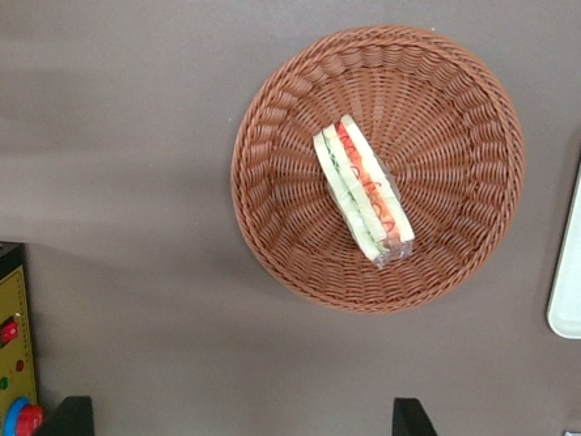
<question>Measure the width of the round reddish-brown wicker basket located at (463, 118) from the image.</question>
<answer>Around 29 centimetres.</answer>
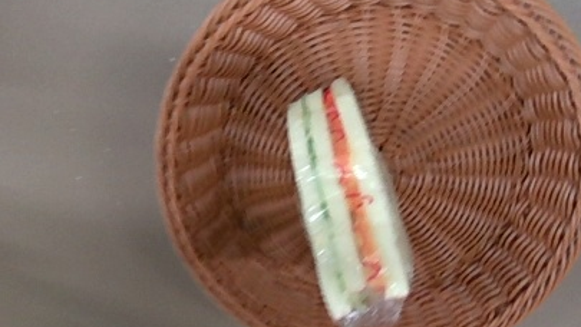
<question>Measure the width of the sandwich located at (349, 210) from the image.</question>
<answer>Around 6 centimetres.</answer>
